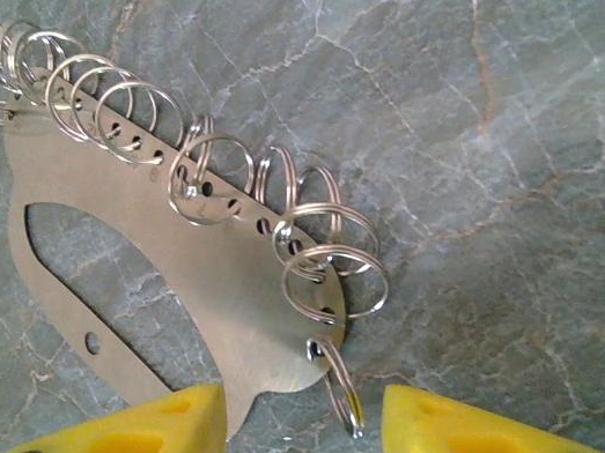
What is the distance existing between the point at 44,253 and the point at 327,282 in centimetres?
11.6

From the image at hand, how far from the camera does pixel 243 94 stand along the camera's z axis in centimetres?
11.5

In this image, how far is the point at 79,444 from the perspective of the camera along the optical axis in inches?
2.60

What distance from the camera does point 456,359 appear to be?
0.091 m

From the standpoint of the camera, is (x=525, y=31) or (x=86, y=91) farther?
(x=86, y=91)

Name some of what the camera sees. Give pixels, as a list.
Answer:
- keyring (196, 274)

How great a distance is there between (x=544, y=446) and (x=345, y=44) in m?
0.085

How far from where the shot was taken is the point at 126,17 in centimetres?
13.4

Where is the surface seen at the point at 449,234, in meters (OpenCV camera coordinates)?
(0.030, 0.002, 0.091)

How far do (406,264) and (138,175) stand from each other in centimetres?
8.4

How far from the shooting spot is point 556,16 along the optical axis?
0.080 meters

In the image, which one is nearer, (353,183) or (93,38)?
(353,183)

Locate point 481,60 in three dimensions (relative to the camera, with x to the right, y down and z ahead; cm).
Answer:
(3.4, -3.2, 8.6)

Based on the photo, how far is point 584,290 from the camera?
7.9cm

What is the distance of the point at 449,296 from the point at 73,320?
0.129m

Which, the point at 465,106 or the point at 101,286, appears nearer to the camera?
the point at 465,106

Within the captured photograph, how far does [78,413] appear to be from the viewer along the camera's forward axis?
0.159 m

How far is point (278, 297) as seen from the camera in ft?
0.365
